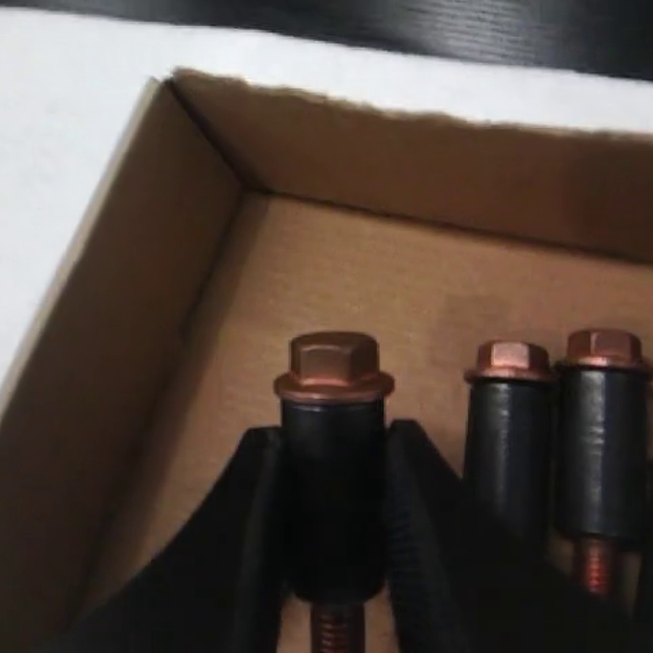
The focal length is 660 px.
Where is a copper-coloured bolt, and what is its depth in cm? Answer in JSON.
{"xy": [335, 363], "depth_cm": 10.8}
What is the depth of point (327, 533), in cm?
10.9
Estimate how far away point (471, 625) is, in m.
0.069
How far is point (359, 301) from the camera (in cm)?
18.4
